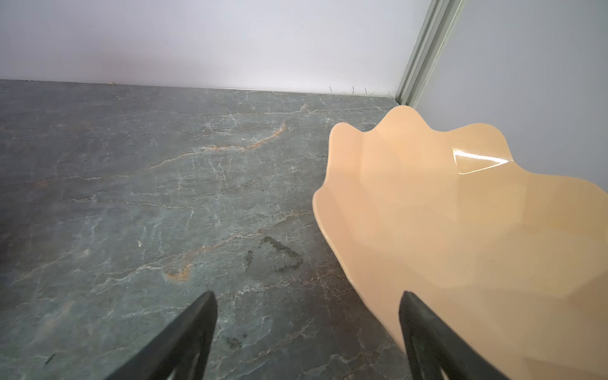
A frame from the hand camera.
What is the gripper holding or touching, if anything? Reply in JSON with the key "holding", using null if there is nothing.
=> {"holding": null}
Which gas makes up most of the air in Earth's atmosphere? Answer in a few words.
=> Nitrogen gas
Which is nearer to us in this shot, the plate at (461, 230) or point (116, 321)?
=> point (116, 321)
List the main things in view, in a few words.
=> Scalloped bowl, dark marbled countertop, pale walls, gripper fingers
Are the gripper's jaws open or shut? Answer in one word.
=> Open
